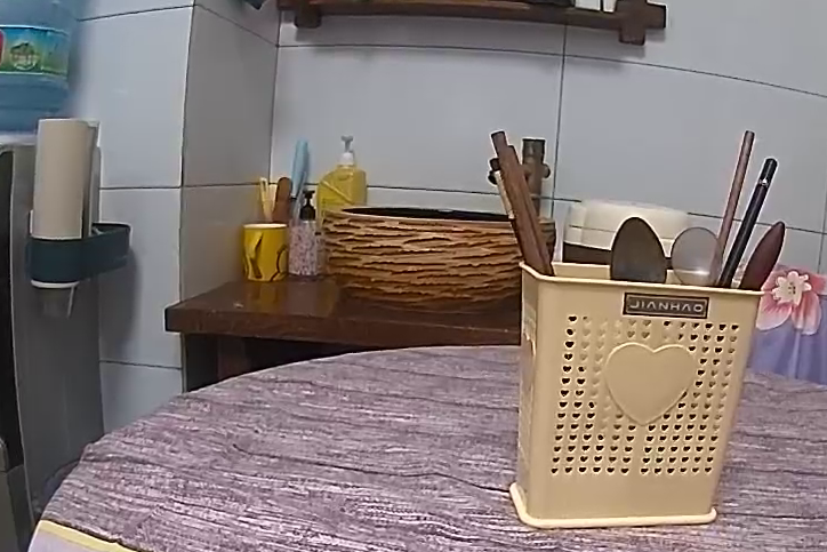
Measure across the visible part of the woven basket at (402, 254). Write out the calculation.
Physical size ≈ 13.7 cm
Edges: (421, 303), (424, 210)
Size in the image = √((424 - 421)² + (303 - 210)²) = 93 px
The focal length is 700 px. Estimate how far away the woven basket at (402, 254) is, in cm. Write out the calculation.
Distance from the camera = focal length × physical size / size in the image = 700 × 13.7 / 93 = 103.1 cm
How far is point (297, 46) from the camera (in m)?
1.32
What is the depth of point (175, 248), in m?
1.04
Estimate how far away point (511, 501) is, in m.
0.45
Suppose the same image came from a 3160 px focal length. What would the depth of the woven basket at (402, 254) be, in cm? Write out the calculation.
Distance from the camera = focal length × physical size / size in the image = 3160 × 13.7 / 93 = 465.5 cm
